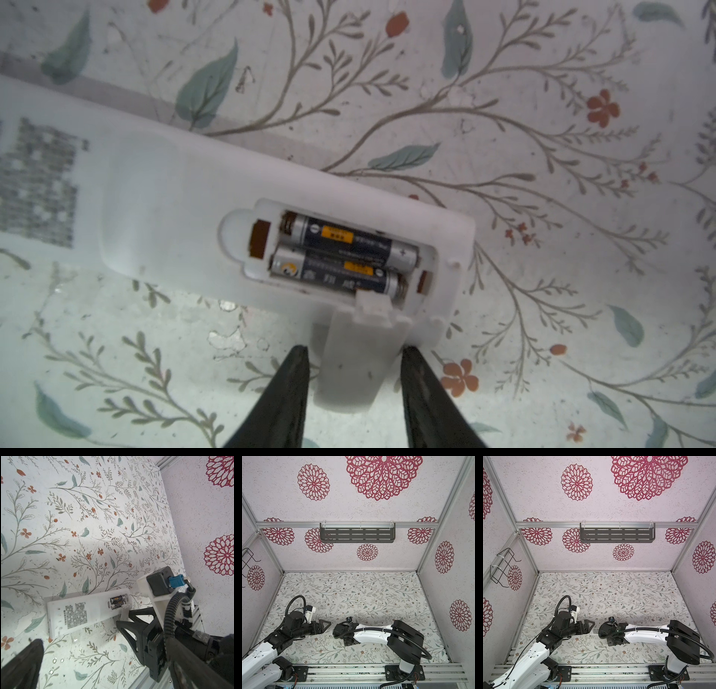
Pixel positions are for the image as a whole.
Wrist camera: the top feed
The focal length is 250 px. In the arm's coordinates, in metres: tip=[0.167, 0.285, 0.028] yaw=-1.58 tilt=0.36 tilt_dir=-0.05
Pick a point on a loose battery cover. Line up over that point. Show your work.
Loose battery cover: at (356, 372)
Where the gripper would land: (353, 361)
Offset right in the picture ~ 0.001 m
Offset up in the picture ~ -0.001 m
Picture right, in the arm's axes = (cos(yaw), sin(yaw)) = (cos(-1.58), sin(-1.58)) = (-0.009, -1.000)
Picture up, in the arm's axes = (-sin(yaw), cos(yaw)) = (1.000, -0.009)
Move = offset right * picture right + offset up * picture up = 0.001 * (-0.009, -1.000) + (-0.001) * (1.000, -0.009) = (-0.001, -0.001) m
Target = tip + move = (0.167, 0.285) + (-0.001, -0.001) = (0.166, 0.284) m
Distance to move = sqrt((-0.001)**2 + (-0.001)**2) = 0.001 m
Lined up to begin with (within 0.02 m)? 0.001 < 0.02, so yes
